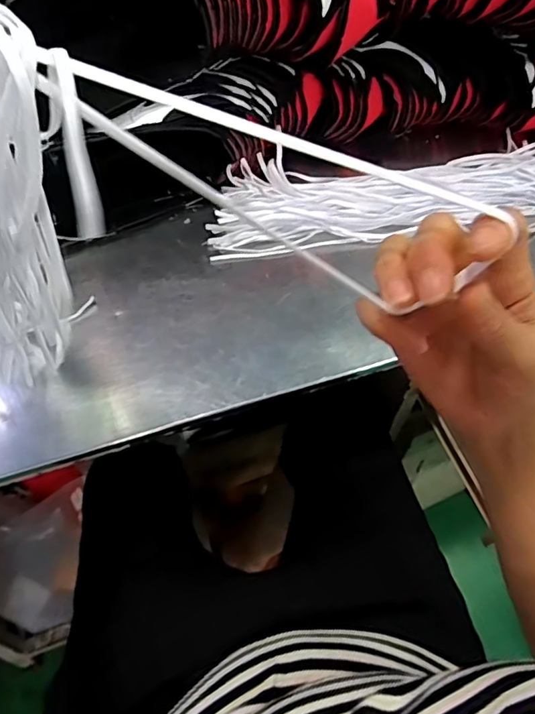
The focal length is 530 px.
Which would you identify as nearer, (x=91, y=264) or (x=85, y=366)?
(x=85, y=366)

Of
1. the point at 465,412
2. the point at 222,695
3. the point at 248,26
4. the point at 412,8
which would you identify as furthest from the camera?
the point at 412,8

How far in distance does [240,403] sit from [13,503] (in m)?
0.586

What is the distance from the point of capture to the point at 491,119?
2.479 feet

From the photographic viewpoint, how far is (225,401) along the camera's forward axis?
53.4 cm

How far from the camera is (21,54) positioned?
22.1 cm

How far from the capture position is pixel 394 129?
73.7 centimetres

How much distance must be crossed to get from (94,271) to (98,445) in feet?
0.662

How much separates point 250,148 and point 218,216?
0.102 meters

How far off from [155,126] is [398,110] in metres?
0.363

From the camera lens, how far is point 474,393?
10.82 inches

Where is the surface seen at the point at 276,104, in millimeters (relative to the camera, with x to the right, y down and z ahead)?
(12, -318, 622)

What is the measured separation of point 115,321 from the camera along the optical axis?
572 mm

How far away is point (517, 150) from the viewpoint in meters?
0.758

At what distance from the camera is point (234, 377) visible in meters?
0.550

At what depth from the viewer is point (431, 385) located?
11.24 inches

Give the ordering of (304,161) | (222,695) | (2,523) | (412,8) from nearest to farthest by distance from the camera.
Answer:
(222,695) < (412,8) < (304,161) < (2,523)

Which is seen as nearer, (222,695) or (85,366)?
(222,695)

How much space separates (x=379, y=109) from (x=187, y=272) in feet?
1.191

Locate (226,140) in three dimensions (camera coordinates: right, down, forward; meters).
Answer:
(-0.050, -0.265, 0.613)

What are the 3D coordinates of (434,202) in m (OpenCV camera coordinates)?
(0.214, -0.200, 0.649)

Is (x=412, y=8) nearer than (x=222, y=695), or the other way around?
(x=222, y=695)

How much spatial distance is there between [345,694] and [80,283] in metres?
0.443
